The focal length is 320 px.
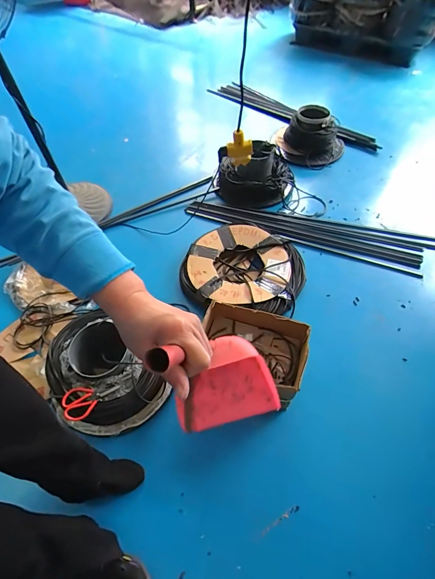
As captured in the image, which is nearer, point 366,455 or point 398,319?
point 366,455

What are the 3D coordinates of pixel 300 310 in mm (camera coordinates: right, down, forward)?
(373, 95, 1420)

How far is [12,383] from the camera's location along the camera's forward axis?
52.0 cm

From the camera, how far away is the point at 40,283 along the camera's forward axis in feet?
4.697

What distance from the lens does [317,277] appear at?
148.0 cm

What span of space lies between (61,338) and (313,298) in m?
1.048

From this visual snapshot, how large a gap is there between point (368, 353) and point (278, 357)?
1.392 ft

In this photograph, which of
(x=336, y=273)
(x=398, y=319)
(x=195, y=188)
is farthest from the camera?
(x=195, y=188)

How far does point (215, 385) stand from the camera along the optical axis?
2.848ft

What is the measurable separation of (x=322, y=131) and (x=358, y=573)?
78.88 inches

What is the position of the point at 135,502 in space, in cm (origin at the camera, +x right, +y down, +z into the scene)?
(-25.1, 65.5, 96.8)

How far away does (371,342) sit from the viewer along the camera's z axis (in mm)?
1319

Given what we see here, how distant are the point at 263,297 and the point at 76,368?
2.441ft

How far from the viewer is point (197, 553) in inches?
35.72

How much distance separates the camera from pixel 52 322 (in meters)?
1.321

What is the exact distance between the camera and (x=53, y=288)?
4.655 ft

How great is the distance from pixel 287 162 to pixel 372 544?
1878 mm

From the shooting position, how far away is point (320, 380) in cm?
131.6

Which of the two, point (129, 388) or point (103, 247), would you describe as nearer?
point (103, 247)

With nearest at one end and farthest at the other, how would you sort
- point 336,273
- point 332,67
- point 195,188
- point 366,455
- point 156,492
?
1. point 156,492
2. point 366,455
3. point 336,273
4. point 195,188
5. point 332,67

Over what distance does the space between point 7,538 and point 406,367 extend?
131.3 cm

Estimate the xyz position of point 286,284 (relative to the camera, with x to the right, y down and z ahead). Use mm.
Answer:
(298, -22, 1368)

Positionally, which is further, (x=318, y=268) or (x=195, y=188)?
(x=195, y=188)
